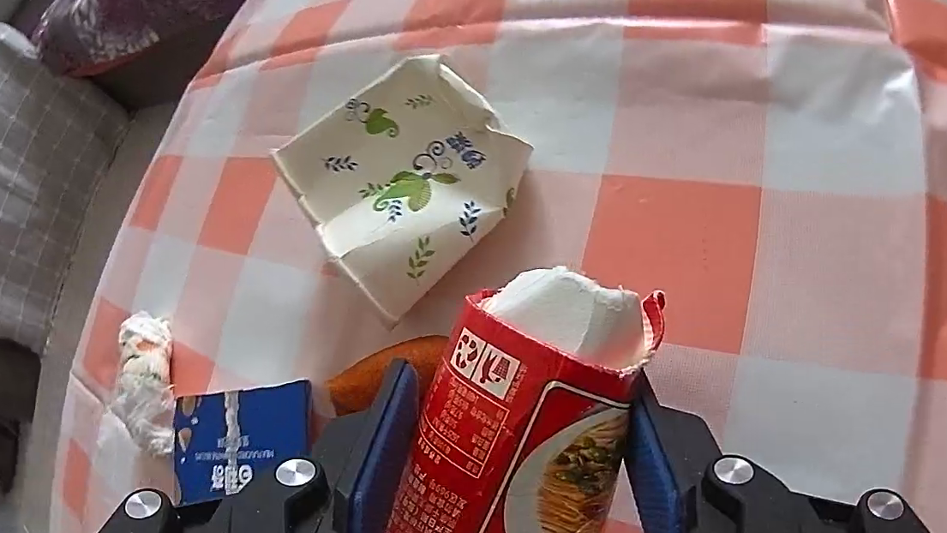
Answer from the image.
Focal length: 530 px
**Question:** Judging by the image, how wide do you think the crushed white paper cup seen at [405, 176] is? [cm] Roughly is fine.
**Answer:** 7 cm.

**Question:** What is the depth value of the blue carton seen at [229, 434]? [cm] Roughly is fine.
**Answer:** 18 cm.

